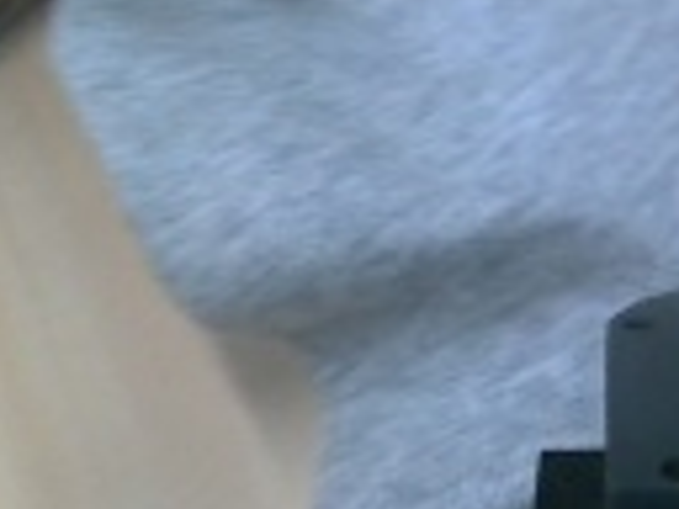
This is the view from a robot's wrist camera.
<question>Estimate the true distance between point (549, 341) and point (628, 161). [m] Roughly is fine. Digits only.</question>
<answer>0.02</answer>
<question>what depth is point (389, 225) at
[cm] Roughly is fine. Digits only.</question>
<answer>12</answer>
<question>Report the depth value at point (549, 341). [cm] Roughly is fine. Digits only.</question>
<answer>11</answer>
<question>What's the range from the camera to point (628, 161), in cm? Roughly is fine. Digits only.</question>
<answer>11</answer>
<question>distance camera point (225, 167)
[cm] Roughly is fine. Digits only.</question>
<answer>13</answer>
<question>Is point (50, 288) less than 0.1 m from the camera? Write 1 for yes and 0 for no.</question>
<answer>0</answer>
